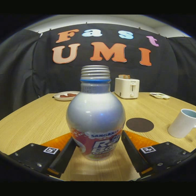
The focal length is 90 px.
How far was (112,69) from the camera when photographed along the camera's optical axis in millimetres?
661

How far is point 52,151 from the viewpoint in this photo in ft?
0.214

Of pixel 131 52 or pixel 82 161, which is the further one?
pixel 131 52

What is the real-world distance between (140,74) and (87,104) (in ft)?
2.353

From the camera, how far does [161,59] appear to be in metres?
0.598

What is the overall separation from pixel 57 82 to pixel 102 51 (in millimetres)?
480

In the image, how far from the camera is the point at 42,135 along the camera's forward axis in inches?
7.14

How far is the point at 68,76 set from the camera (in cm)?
69.2

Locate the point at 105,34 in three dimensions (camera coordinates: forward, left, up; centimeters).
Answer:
(56.3, -6.9, 60.7)

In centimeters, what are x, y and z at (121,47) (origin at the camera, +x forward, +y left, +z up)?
(59.6, -18.8, 46.7)

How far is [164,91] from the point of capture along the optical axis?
2.246 ft

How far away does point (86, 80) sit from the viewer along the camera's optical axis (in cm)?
8.5

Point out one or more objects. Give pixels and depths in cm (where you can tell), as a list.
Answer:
- plate [65,99]: 47.4 cm
- dark round coaster [139,125]: 23.0 cm
- white cup [184,123]
- toaster [127,87]: 48.9 cm
- wooden table [35,122]: 24.4 cm
- small dish [159,95]: 53.8 cm

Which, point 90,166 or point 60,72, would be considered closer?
point 90,166

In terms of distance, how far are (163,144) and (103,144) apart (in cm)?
7.2

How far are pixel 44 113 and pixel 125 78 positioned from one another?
1.631ft

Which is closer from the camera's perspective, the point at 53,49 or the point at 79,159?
the point at 79,159

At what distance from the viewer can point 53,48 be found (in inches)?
23.99
